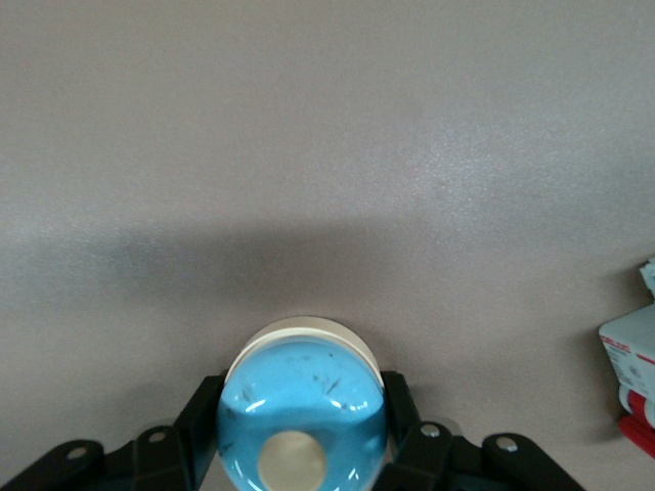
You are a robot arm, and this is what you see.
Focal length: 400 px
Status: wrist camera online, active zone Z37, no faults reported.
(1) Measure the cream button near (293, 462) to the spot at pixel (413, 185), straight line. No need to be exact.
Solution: 10 cm
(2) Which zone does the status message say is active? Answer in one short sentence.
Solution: The active zone is Z37.
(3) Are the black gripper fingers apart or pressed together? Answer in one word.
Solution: Apart
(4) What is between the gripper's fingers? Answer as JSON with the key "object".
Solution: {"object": "blue bell"}
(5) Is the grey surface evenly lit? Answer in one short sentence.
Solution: No, it has brighter shiny patches and darker shadowy areas.
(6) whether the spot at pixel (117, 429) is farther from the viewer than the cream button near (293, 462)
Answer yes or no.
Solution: yes
